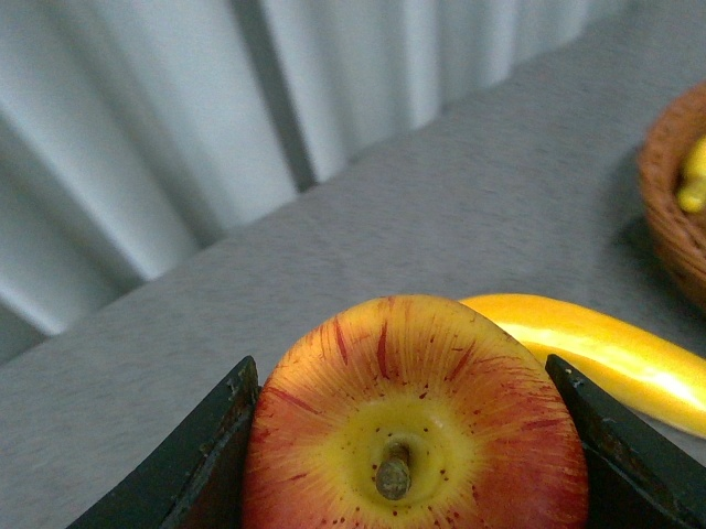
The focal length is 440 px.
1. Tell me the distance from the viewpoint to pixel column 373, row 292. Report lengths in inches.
Roughly 12.5 inches from the viewpoint.
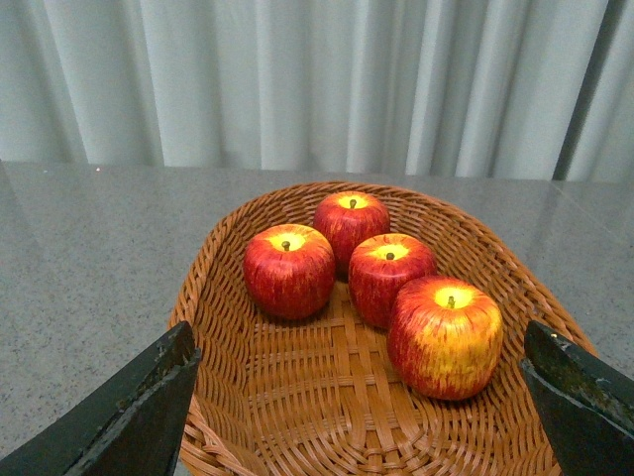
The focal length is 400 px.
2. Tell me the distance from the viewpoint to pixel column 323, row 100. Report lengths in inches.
Roughly 25.4 inches from the viewpoint.
